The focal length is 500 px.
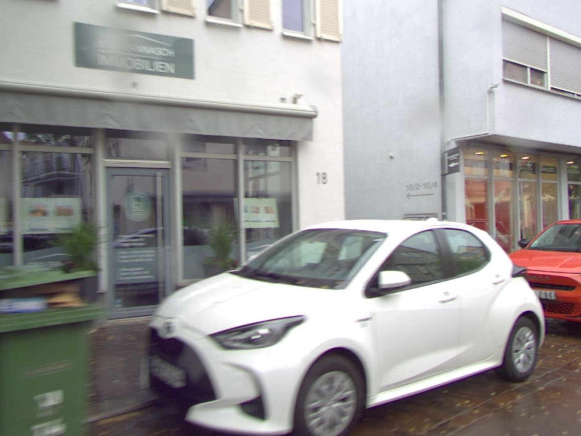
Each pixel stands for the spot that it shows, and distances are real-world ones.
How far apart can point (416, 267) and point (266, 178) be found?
6.75m

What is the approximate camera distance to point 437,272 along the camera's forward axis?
4524 mm

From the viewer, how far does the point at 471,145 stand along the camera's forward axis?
11926 millimetres

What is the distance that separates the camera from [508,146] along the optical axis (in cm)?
1248

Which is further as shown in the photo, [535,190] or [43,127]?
[535,190]

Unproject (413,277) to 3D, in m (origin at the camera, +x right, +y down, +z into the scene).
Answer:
(1.10, 0.52, 4.70)

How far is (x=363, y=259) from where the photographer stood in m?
3.94

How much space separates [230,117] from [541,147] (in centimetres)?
925

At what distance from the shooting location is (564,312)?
701 centimetres

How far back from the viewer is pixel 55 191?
6.57 meters

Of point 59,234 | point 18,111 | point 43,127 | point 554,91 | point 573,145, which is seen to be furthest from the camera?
point 573,145

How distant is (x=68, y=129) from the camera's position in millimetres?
7066

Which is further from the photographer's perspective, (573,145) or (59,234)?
(573,145)

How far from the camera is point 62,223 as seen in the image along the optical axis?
261 inches

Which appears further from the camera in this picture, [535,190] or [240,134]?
[535,190]

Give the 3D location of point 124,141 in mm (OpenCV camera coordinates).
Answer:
(-3180, -1401, 9237)

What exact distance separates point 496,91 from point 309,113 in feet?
16.1

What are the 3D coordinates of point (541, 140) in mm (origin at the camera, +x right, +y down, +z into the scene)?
(5930, -1769, 12794)

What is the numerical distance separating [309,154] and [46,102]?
432 cm

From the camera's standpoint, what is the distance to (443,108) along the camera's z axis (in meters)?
11.9

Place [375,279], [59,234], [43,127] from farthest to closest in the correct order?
[43,127] > [59,234] > [375,279]

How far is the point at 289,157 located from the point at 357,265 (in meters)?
4.96

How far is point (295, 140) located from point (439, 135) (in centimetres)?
494
